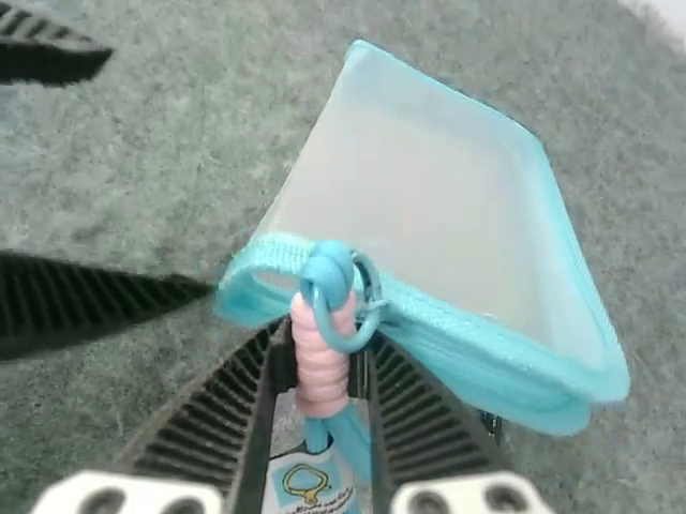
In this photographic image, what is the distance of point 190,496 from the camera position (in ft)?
0.234

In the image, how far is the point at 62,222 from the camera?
23.9 centimetres

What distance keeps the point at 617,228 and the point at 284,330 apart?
0.259 m

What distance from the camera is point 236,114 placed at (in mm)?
279

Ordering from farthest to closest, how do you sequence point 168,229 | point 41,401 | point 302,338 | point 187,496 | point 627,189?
point 627,189 > point 168,229 > point 41,401 > point 302,338 > point 187,496

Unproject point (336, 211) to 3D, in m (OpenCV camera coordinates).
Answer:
(-0.009, -0.024, 0.255)

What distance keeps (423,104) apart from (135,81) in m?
0.170

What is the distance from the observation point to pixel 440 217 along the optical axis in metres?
0.266

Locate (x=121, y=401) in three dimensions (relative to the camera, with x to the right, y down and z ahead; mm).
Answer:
(-103, 64, 216)

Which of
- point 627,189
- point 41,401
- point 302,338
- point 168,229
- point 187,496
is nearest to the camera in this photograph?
point 187,496

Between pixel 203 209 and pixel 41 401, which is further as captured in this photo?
pixel 203 209

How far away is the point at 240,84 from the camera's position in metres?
0.287

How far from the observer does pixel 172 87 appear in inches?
10.94

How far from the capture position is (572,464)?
24.4 centimetres

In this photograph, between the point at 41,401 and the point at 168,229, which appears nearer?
the point at 41,401

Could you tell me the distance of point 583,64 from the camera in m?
0.348

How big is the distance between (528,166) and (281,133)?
6.01 inches

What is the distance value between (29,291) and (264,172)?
18.1cm

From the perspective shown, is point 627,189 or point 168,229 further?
point 627,189

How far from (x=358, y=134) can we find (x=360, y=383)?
19.2 centimetres

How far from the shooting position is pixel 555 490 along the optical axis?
0.778ft

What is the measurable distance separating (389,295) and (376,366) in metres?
0.039

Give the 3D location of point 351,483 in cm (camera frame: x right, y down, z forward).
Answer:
(-0.1, 6.4, 13.7)
